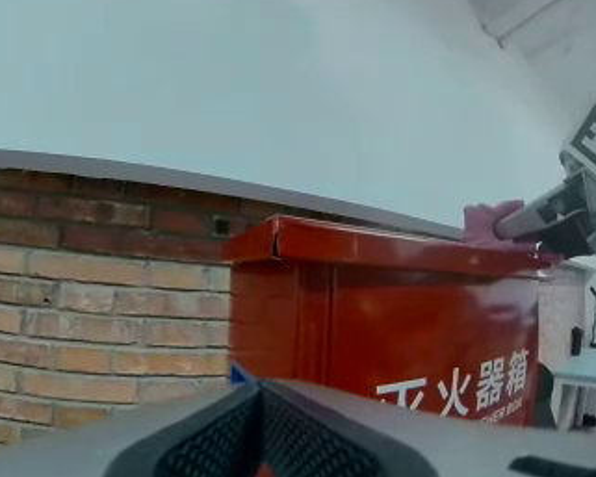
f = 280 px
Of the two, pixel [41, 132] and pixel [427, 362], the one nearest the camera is pixel [427, 362].
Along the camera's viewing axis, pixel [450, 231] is 78.6 cm out.
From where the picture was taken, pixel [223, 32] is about 51.6 cm away.
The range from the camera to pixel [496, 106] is 116.4 cm.
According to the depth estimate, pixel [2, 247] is 36.4 cm from the camera.
